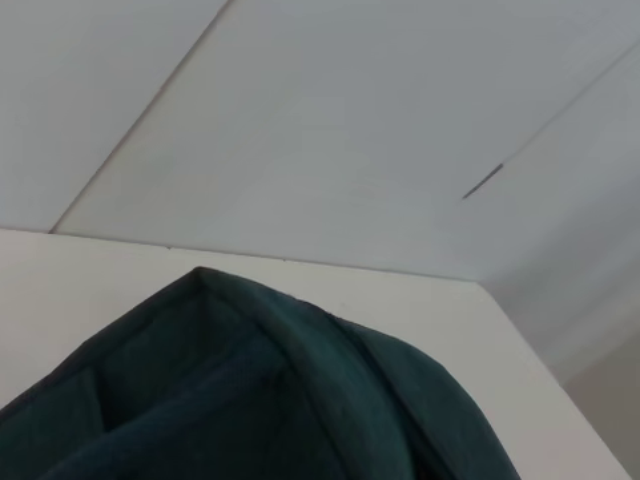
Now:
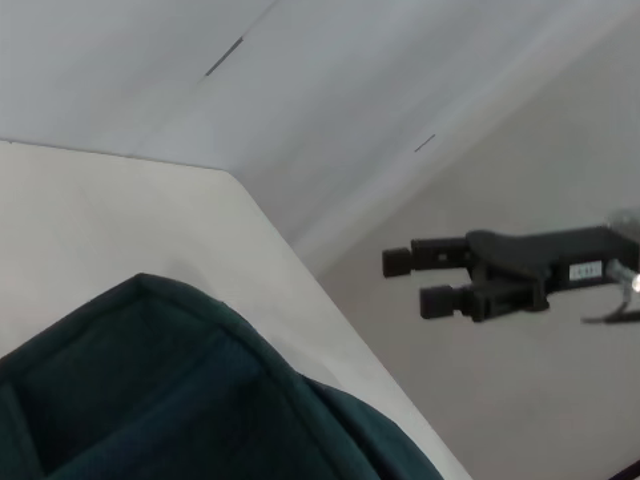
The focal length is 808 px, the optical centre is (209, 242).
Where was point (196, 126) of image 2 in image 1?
[450, 243]
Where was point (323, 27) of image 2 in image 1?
[587, 150]
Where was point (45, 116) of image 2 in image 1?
[316, 238]
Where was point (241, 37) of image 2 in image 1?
[502, 164]
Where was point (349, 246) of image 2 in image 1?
[603, 356]
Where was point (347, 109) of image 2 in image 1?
[609, 223]
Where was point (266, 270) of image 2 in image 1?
[520, 387]
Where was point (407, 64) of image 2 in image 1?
out of view
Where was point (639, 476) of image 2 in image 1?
out of view
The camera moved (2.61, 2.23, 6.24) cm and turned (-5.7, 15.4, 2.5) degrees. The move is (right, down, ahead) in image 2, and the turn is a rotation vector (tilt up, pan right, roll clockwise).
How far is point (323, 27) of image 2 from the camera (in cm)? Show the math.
In image 1: (587, 150)
Lens distortion: small
Corrected for the turn = (587, 150) rotated by (5.7, -15.4, -2.5) degrees = (345, 67)
Parallax in y = 67 - 27 = 40 px
Pixels from centre = 67 - 242 = -175 px
Depth = (focal length · move down - pixels from centre · move ahead) / parallax = (808 · 2.23 - (-175) · 6.24) / 40 = (1801.84 - (-1092)) / 40 = 2893.84 / 40 = 72.3 cm
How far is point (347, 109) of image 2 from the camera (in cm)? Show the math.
In image 1: (609, 223)
Lens distortion: small
Corrected for the turn = (609, 223) rotated by (5.7, -15.4, -2.5) degrees = (364, 135)
Parallax in y = 135 - 109 = 26 px
Pixels from centre = 135 - 242 = -107 px
Depth = (focal length · move down - pixels from centre · move ahead) / parallax = (808 · 2.23 - (-107) · 6.24) / 26 = (1801.84 - (-667.68)) / 26 = 2469.52 / 26 = 95.0 cm
